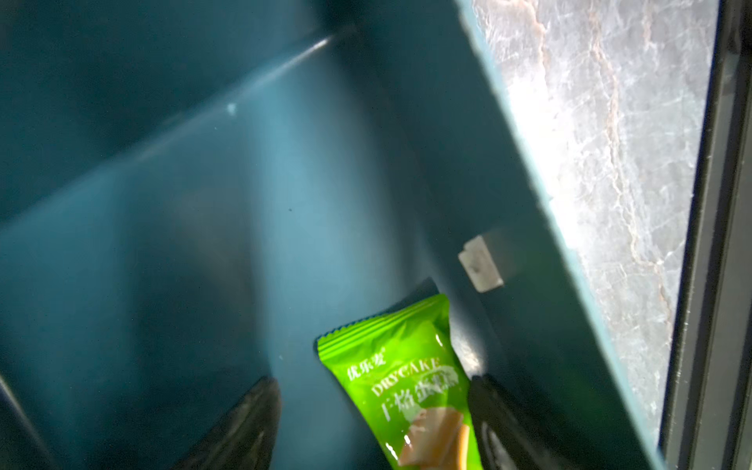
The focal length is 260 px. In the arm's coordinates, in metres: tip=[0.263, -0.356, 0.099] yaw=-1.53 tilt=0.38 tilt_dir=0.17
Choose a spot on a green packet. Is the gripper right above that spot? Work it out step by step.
Green packet: at (407, 378)
Spot straight below the gripper: (375, 368)
Offset right in the image ≈ 0.013 m
Offset up in the image ≈ -0.004 m
Image right, in the arm's axes = (cos(yaw), sin(yaw)) = (cos(-1.53), sin(-1.53)) = (0.041, -0.999)
Image up, in the arm's axes = (-sin(yaw), cos(yaw)) = (0.999, 0.041)
Move = offset right × image right + offset up × image up = 0.013 × (0.041, -0.999) + (-0.004) × (0.999, 0.041) = (-0.003, -0.013) m
Target = tip + move = (0.263, -0.356) + (-0.003, -0.013) = (0.260, -0.369) m
Length of the move = √((-0.003)² + (-0.013)²) = 0.013 m
Lined up (within 0.02 m)? 0.013 < 0.02, so yes
